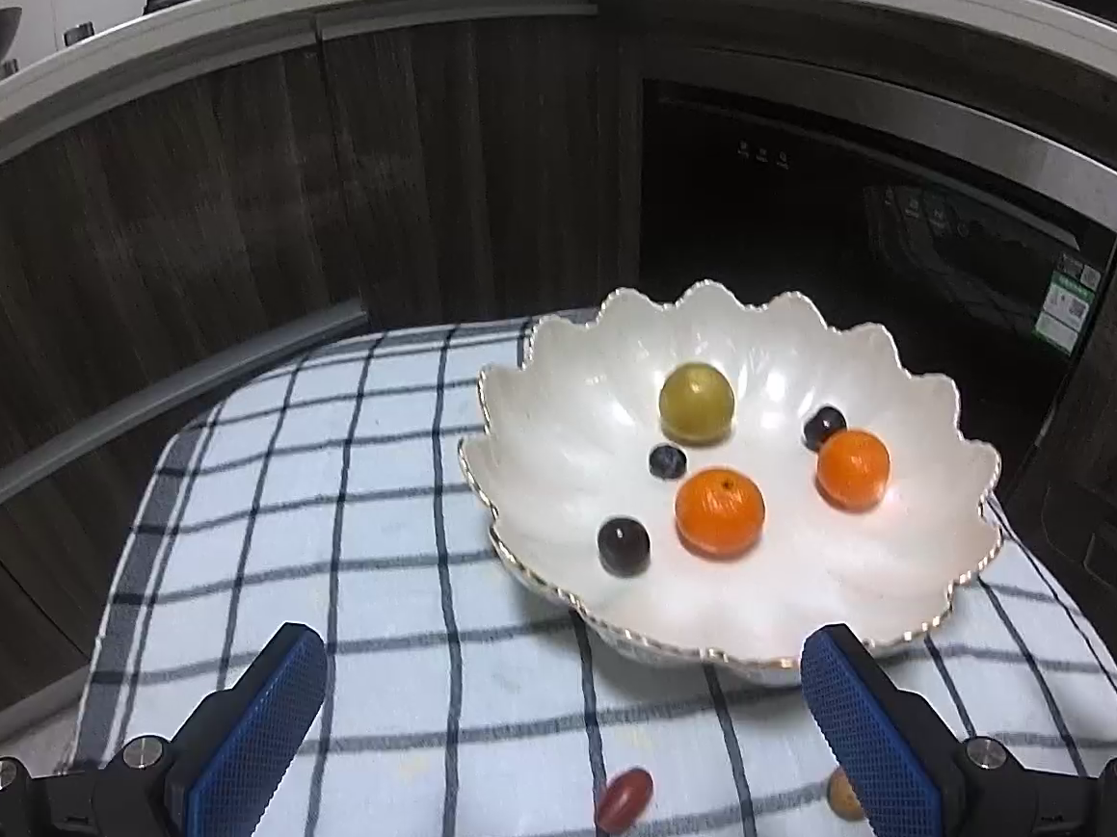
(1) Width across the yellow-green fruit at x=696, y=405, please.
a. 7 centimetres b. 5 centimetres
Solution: b.
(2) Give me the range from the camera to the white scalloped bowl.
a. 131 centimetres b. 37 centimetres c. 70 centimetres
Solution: b.
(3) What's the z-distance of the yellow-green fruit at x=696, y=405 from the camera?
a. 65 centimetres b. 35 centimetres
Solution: b.
